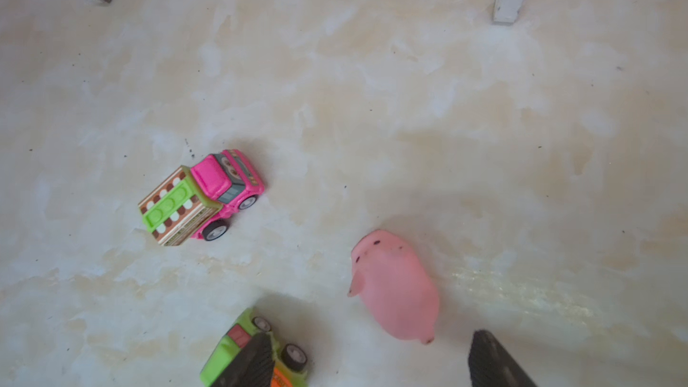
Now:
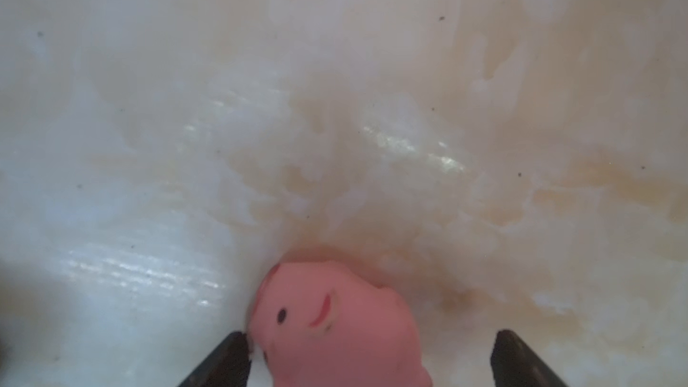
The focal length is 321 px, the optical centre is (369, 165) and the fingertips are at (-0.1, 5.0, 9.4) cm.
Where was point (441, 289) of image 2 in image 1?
[588, 326]
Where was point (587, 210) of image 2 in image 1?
out of view
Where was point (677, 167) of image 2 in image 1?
out of view
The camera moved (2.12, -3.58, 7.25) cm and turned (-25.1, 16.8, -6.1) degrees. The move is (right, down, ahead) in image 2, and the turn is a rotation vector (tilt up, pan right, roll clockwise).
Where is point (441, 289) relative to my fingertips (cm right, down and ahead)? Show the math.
In image 1: (588, 326)
Lens distortion: small
Without the rotation = (588, 326) rotated by (25.1, -16.8, 6.1) degrees = (447, 177)
Shift in y = 177 - 289 = -112 px
Pixels from centre = 177 - 165 = 12 px
Depth = (focal length * move down - pixels from centre * move ahead) / shift = (321 * (-3.58) - 12 * 7.25) / (-112) = (-1149.18 - 87) / (-112) = -1236.18 / (-112) = 11.0 cm
Right of the camera: about 2.5 cm
Down from the camera: about 4.0 cm
From the fingertips = (right, down, depth) - fingertips = (2.5, 4.0, 11.0) - (-0.1, 5.0, 9.4) = (2.6, -1.0, 1.6) cm
Would closing now pinch that exact spot? no
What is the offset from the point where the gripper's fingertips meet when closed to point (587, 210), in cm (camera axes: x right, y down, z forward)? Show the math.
In image 1: out of view, so can't triangulate
Depth: about 10.6 cm
Right of the camera = (x - centre x) * depth / focal length = (587 - 369) * 10.6 / 321 = 7.2 cm
Down from the camera = (y - centre y) * depth / focal length = (210 - 165) * 10.6 / 321 = 1.5 cm
From the fingertips = (right, down, depth) - fingertips = (7.2, 1.5, 10.6) - (-0.1, 5.0, 9.4) = (7.3, -3.5, 1.2) cm
Would closing now pinch that exact spot? no
